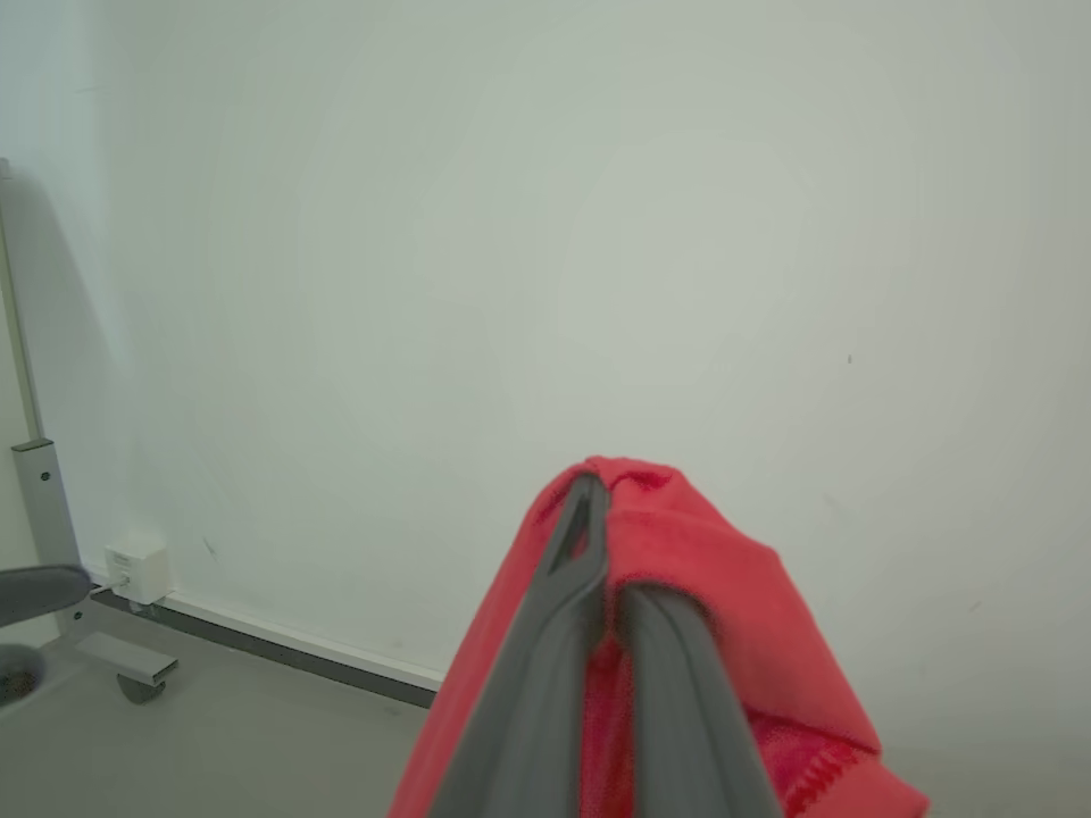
**Question:** how far is the wheeled grey stand leg from the small white box in real life
I need it in centimetres.
**Answer:** 17.0 cm.

**Question:** How wide must the gripper open to fit around the small white box, in centimetres?
**Answer:** 10.1 cm.

**Question:** Give me the depth of the wheeled grey stand leg. I need it in centimetres.
**Answer:** 76.3 cm.

